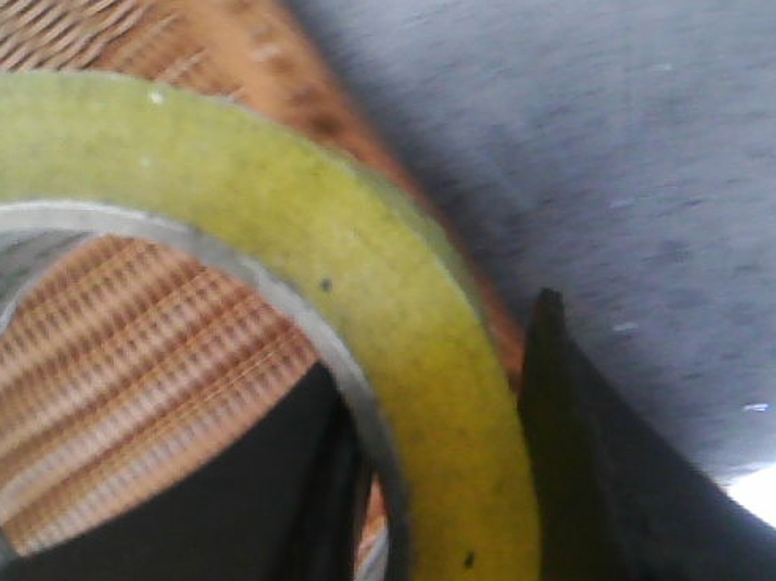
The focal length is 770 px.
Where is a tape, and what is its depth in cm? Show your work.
Position in the image: (79, 152)
Edges: (12, 75), (536, 524)
Apparent size = sqrt((536 - 12)^2 + (524 - 75)^2) = 690 px
Physical size ≈ 7.9 cm
Distance = focal length * physical size / apparent size = 770 * 7.9 / 690 = 8.8 cm
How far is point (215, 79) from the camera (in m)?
0.29
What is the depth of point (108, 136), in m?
0.09
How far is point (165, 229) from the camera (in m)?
0.09
